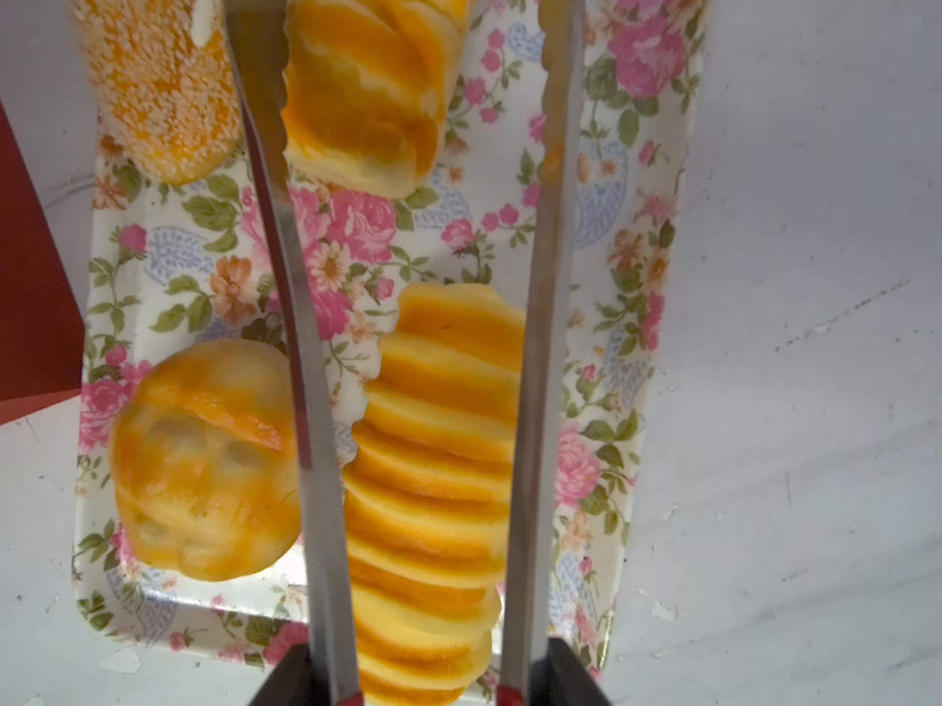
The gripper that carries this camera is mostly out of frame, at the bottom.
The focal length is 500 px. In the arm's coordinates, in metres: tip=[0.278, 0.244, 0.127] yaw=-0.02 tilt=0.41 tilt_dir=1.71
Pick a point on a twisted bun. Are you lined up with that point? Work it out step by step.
Twisted bun: at (375, 75)
Spot straight below the gripper: (440, 535)
Gap right in the picture ≈ -0.020 m
Gap up in the picture ≈ 0.133 m
Picture right, in the arm's axes = (cos(yaw), sin(yaw)) = (cos(-0.02), sin(-0.02)) = (1.000, -0.020)
Picture up, in the arm's axes = (-sin(yaw), cos(yaw)) = (0.020, 1.000)
Move = gap right × picture right + gap up × picture up = -0.020 × (1.000, -0.020) + 0.133 × (0.020, 1.000) = (-0.017, 0.133) m
Target = tip + move = (0.278, 0.244) + (-0.017, 0.133) = (0.261, 0.377) m
Length of the move = √((-0.017)² + 0.133²) = 0.134 m
Lined up (within 0.02 m)? 0.134 ≥ 0.02, so no
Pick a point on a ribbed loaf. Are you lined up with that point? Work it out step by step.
Ribbed loaf: at (435, 485)
Spot straight below the gripper: (440, 535)
Gap right in the picture ≈ -0.001 m
Gap up in the picture ≈ 0.015 m
Picture right, in the arm's axes = (cos(yaw), sin(yaw)) = (cos(-0.02), sin(-0.02)) = (1.000, -0.020)
Picture up, in the arm's axes = (-sin(yaw), cos(yaw)) = (0.020, 1.000)
Move = gap right × picture right + gap up × picture up = -0.001 × (1.000, -0.020) + 0.015 × (0.020, 1.000) = (-0.001, 0.015) m
Target = tip + move = (0.278, 0.244) + (-0.001, 0.015) = (0.277, 0.259) m
Length of the move = √((-0.001)² + 0.015²) = 0.015 m
Lined up (within 0.02 m)? 0.015 < 0.02, so yes
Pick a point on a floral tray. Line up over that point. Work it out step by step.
Floral tray: at (629, 252)
Spot straight below the gripper: (440, 535)
Gap right in the picture ≈ 0.071 m
Gap up in the picture ≈ 0.092 m
Picture right, in the arm's axes = (cos(yaw), sin(yaw)) = (cos(-0.02), sin(-0.02)) = (1.000, -0.020)
Picture up, in the arm's axes = (-sin(yaw), cos(yaw)) = (0.020, 1.000)
Move = gap right × picture right + gap up × picture up = 0.071 × (1.000, -0.020) + 0.092 × (0.020, 1.000) = (0.073, 0.091) m
Target = tip + move = (0.278, 0.244) + (0.073, 0.091) = (0.351, 0.335) m
Length of the move = √(0.073² + 0.091²) = 0.117 m
Lined up already (within 0.02 m)? 0.117 ≥ 0.02, so no
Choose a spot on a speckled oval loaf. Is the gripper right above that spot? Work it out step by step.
Speckled oval loaf: at (150, 59)
Spot straight below the gripper: (440, 535)
Gap right in the picture ≈ -0.089 m
Gap up in the picture ≈ 0.138 m
Picture right, in the arm's axes = (cos(yaw), sin(yaw)) = (cos(-0.02), sin(-0.02)) = (1.000, -0.020)
Picture up, in the arm's axes = (-sin(yaw), cos(yaw)) = (0.020, 1.000)
Move = gap right × picture right + gap up × picture up = -0.089 × (1.000, -0.020) + 0.138 × (0.020, 1.000) = (-0.086, 0.140) m
Target = tip + move = (0.278, 0.244) + (-0.086, 0.140) = (0.192, 0.384) m
Length of the move = √((-0.086)² + 0.140²) = 0.164 m
Lined up (within 0.02 m)? 0.164 ≥ 0.02, so no
